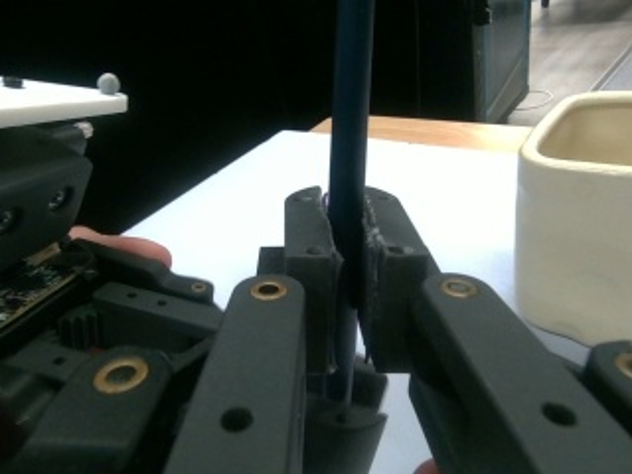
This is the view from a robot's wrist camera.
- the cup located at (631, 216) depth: 169 millimetres.
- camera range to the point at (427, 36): 1283 millimetres.
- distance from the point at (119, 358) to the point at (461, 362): 49 millimetres.
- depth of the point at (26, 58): 919 millimetres.
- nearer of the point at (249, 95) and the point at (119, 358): The point at (119, 358).
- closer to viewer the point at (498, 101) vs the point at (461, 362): The point at (461, 362).
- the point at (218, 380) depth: 54 millimetres.
